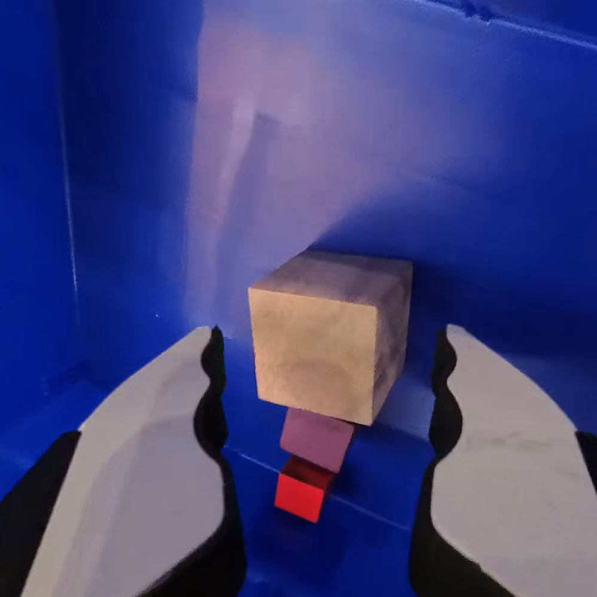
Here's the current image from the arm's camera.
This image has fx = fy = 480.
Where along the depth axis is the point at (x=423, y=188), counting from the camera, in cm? 15.1 centimetres
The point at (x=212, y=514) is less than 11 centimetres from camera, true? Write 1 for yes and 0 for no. 1
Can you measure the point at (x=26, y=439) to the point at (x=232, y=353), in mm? 102 millimetres
